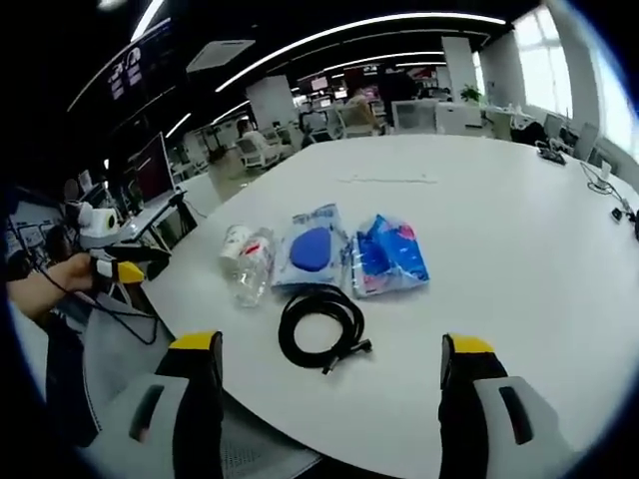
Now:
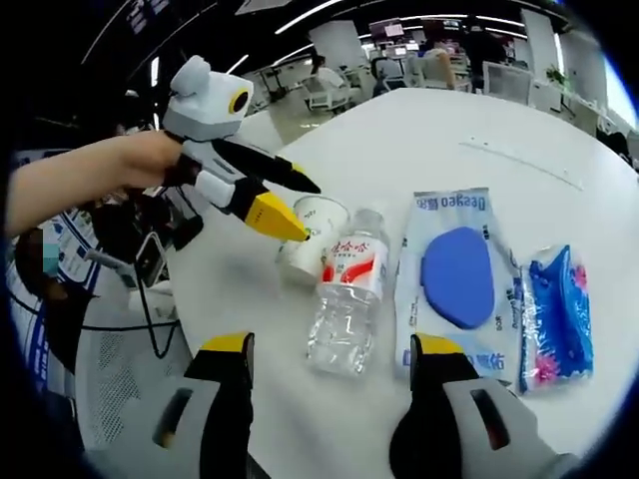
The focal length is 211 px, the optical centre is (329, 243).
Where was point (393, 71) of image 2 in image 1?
[318, 123]
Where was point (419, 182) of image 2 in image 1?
[298, 210]
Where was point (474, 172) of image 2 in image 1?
[339, 197]
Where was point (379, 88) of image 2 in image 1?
[307, 142]
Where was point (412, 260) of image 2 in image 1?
[286, 247]
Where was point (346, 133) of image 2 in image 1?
[264, 188]
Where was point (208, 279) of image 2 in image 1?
[177, 288]
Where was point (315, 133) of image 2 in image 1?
[243, 191]
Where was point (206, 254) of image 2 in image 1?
[173, 276]
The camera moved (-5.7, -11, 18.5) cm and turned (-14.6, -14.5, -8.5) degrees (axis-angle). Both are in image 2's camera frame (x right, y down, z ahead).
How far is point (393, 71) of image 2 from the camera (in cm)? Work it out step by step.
Same point in image 1: (318, 123)
Lens distortion: too large to triangulate
Depth by eye: about 213.8 cm
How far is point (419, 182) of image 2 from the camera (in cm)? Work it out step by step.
Same point in image 1: (298, 210)
Lens distortion: too large to triangulate
Depth by eye: about 28.8 cm
